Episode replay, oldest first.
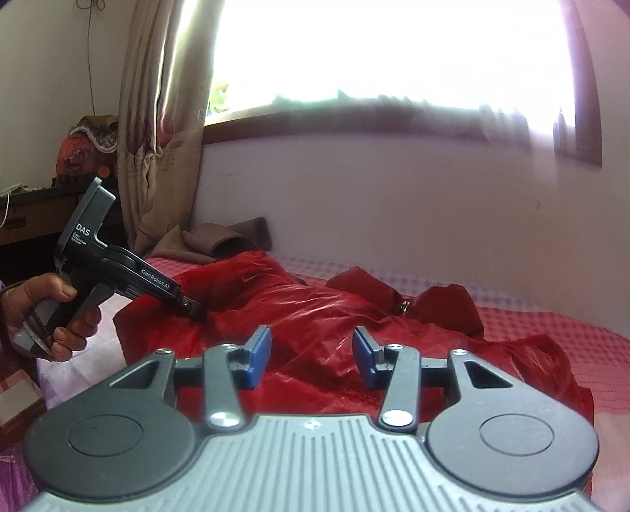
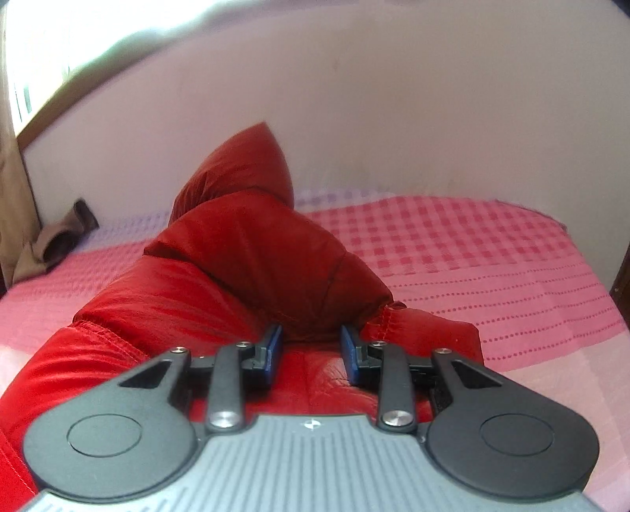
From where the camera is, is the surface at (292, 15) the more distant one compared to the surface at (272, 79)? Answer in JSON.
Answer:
{"answer": false}
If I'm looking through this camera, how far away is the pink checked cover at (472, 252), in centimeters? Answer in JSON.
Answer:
{"answer_cm": 33.5}
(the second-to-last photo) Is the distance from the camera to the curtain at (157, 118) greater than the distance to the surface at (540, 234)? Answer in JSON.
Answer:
{"answer": true}
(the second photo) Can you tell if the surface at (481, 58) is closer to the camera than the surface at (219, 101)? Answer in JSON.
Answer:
{"answer": true}
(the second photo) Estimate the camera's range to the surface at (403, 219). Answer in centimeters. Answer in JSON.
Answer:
{"answer_cm": 40.7}
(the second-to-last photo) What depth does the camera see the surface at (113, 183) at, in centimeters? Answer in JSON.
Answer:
{"answer_cm": 96.5}
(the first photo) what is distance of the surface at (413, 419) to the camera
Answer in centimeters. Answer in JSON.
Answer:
{"answer_cm": 5.8}
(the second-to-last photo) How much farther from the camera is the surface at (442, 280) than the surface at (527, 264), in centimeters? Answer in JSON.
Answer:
{"answer_cm": 11.1}
